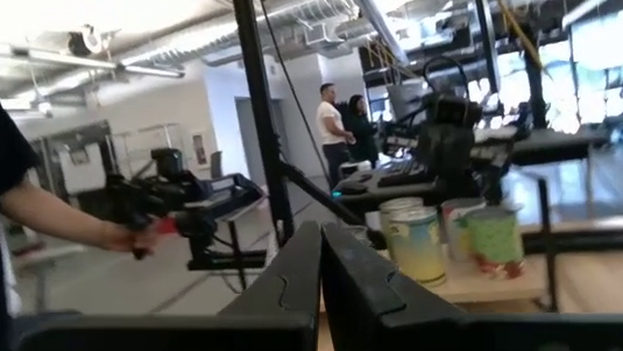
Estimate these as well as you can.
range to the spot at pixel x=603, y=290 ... 0.541 m
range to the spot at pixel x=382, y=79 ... 5.142 m
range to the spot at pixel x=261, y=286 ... 0.068 m
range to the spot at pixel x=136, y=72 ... 5.318 m
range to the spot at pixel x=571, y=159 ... 1.023 m
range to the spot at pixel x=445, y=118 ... 0.602 m
